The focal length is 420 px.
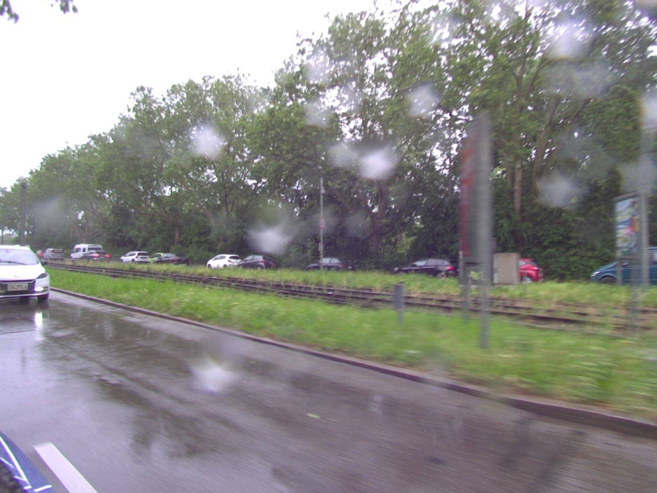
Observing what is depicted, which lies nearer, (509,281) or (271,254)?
(509,281)

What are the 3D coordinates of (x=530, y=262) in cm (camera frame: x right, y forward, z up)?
(1335, 2735, -101)

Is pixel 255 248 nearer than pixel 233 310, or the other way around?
pixel 233 310

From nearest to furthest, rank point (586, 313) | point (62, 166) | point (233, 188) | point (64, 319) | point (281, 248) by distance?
point (64, 319) → point (586, 313) → point (281, 248) → point (233, 188) → point (62, 166)

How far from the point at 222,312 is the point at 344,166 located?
18.0 metres

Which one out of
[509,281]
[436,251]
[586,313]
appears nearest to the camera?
[586,313]

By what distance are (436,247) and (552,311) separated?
62.1 ft

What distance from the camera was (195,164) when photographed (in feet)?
125

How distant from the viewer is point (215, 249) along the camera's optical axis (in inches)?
2134

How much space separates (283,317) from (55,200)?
7302 cm

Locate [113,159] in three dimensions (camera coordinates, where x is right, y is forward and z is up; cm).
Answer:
(-2175, 4329, 861)

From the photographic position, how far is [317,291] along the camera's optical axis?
1912 centimetres

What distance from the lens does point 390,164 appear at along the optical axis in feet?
113

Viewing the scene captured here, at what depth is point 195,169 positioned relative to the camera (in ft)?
126

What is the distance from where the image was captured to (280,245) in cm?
4043

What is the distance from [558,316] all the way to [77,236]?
8372 cm

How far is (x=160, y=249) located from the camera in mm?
53457

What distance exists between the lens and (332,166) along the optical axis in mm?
26692

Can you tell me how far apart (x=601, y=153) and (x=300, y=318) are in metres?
20.8

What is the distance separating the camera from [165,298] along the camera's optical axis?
12.2 metres

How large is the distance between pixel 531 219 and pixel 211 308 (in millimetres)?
22442

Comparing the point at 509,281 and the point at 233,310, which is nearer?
the point at 233,310

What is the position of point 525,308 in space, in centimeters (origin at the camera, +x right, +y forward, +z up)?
(612, 1286, -186)
